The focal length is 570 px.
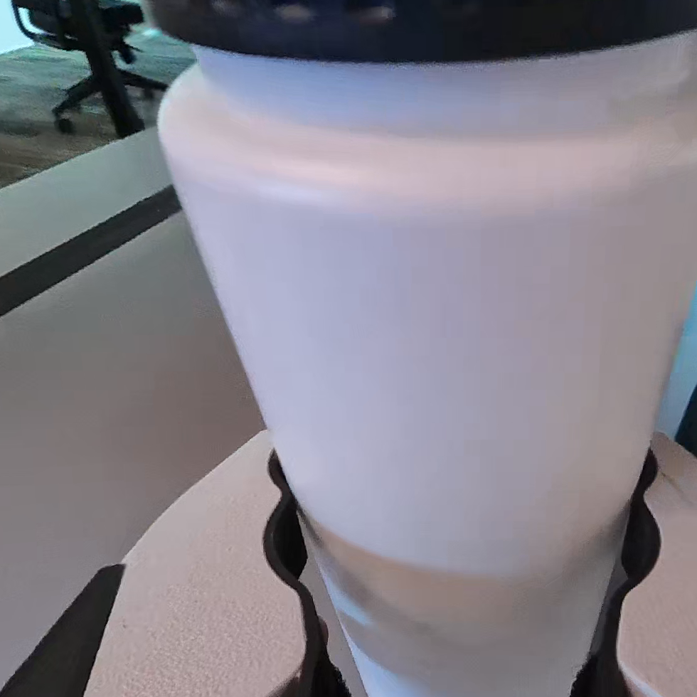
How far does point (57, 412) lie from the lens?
1.157 ft

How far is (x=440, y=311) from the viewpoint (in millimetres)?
62

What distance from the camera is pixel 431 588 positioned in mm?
90

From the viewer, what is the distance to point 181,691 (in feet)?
0.219

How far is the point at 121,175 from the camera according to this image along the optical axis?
673mm

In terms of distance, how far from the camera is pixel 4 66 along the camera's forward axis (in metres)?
4.803

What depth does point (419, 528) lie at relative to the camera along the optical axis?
82 millimetres

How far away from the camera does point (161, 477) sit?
0.970ft
